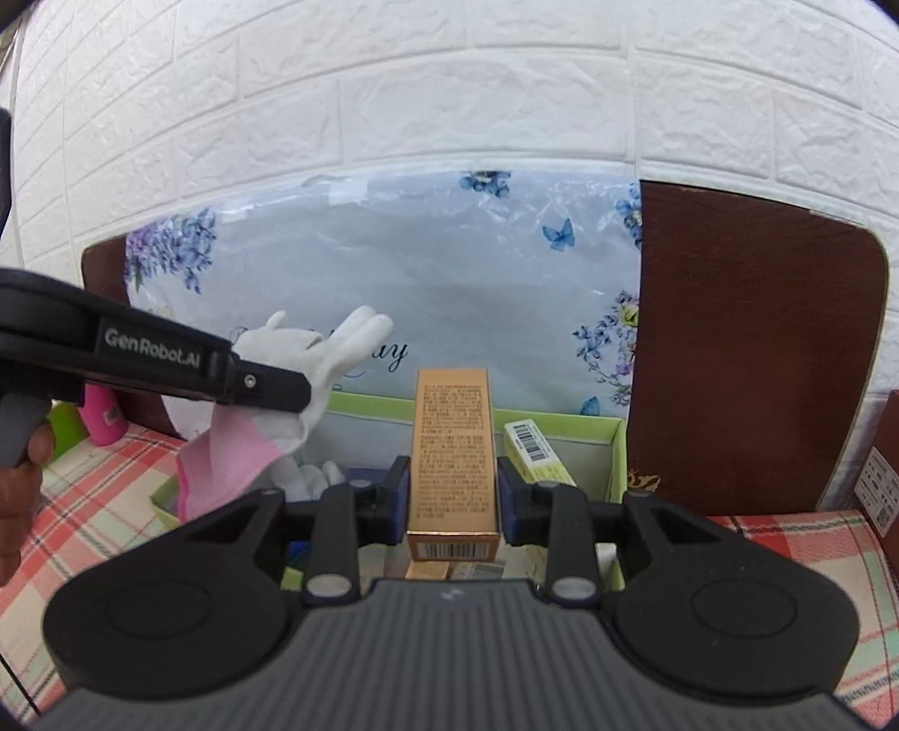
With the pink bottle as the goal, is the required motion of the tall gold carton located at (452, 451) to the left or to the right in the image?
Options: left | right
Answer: left
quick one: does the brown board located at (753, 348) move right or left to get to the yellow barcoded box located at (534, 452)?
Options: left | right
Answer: left
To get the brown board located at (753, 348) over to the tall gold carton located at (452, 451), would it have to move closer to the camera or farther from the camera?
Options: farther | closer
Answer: closer
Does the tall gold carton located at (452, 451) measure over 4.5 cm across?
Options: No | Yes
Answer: No
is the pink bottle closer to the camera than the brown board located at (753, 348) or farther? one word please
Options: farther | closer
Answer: farther
